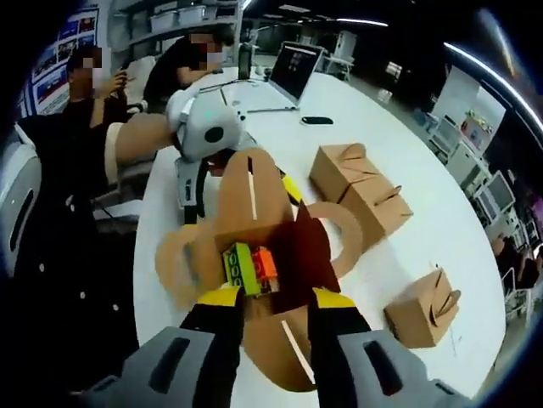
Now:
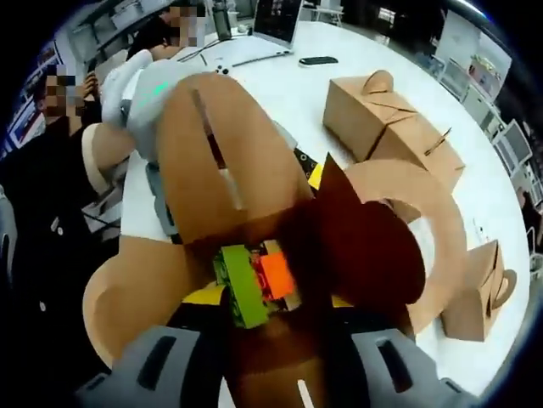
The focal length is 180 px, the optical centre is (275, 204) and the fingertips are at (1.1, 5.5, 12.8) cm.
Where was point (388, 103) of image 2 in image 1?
[357, 167]
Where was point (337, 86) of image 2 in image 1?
[323, 151]
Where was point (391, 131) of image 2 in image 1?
[353, 188]
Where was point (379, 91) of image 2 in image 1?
[353, 157]
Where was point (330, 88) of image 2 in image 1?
[318, 152]
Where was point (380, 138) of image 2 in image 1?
[345, 192]
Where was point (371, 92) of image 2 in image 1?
[346, 158]
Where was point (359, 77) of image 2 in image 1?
[340, 146]
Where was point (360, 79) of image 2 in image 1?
[340, 148]
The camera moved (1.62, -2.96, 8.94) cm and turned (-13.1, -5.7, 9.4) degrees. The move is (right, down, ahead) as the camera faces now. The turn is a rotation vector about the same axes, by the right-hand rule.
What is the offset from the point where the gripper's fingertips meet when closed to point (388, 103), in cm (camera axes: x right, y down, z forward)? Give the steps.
Same point in image 1: (357, 167)
Lens distortion: too large to triangulate
Estimated depth ≈ 15.9 cm
Right of the camera ≈ 13.6 cm
Down from the camera ≈ -12.2 cm
From the fingertips = (right, down, depth) − fingertips = (13.6, -12.2, 15.9) − (1.1, 5.5, 12.8) = (12.5, -17.7, 3.1) cm
Between the fingers? no
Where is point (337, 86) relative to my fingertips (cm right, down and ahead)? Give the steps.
Same point in image 1: (323, 151)
Lens distortion: too large to triangulate
Estimated depth ≈ 17.8 cm
Right of the camera ≈ 7.7 cm
Down from the camera ≈ -14.7 cm
From the fingertips = (right, down, depth) − fingertips = (7.7, -14.7, 17.8) − (1.1, 5.5, 12.8) = (6.6, -20.2, 5.0) cm
Between the fingers? no
